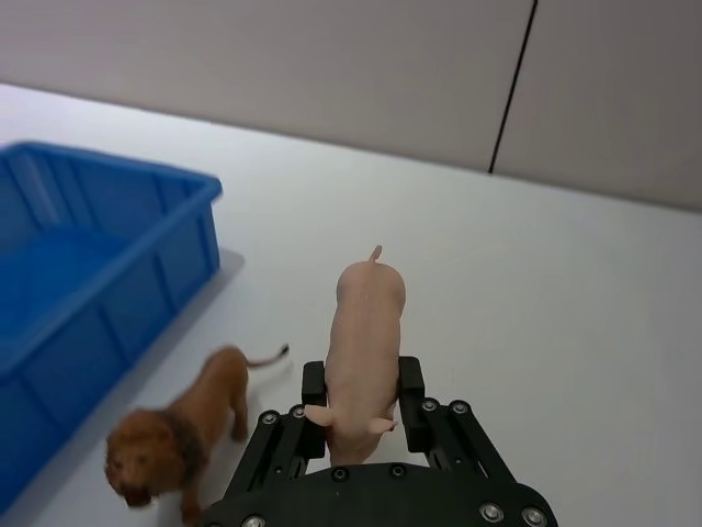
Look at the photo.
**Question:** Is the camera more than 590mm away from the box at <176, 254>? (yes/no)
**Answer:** No

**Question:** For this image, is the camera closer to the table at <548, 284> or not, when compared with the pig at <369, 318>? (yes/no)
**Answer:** No

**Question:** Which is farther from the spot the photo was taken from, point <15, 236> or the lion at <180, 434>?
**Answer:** Point <15, 236>

